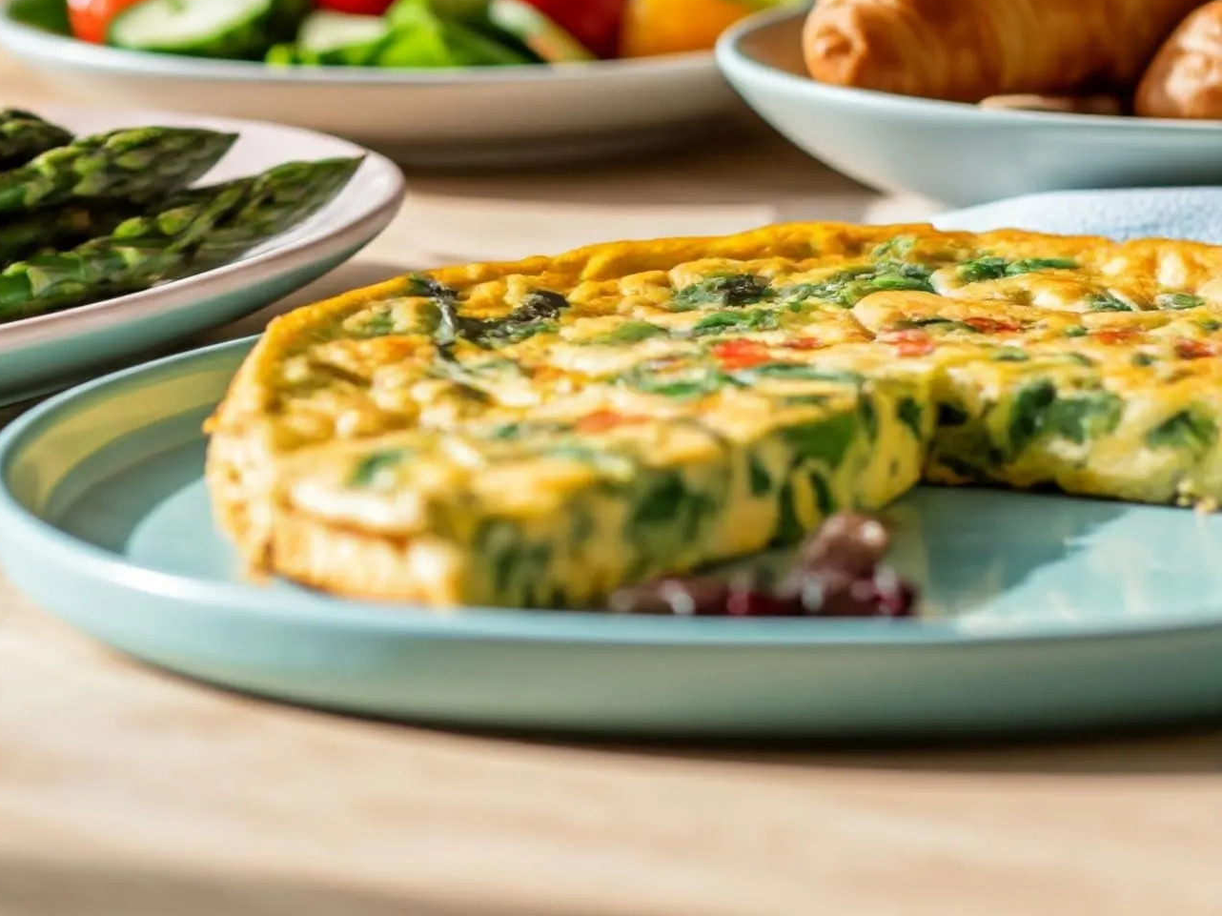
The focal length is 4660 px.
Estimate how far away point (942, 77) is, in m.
0.986
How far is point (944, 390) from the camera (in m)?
0.781
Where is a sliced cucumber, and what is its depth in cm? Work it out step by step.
Pixel: (201, 18)
Endpoints: (110, 32), (272, 9)
Apparent size = sqrt((272 - 110)**2 + (32 - 9)**2) = 164 px
Actual size ~ 4.0 cm
Depth = focal length * actual size / apparent size = 4660 * 4.0 / 164 = 113.7 cm
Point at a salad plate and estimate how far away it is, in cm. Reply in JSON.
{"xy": [404, 7], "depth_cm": 110.4}
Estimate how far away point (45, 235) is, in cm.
89.8
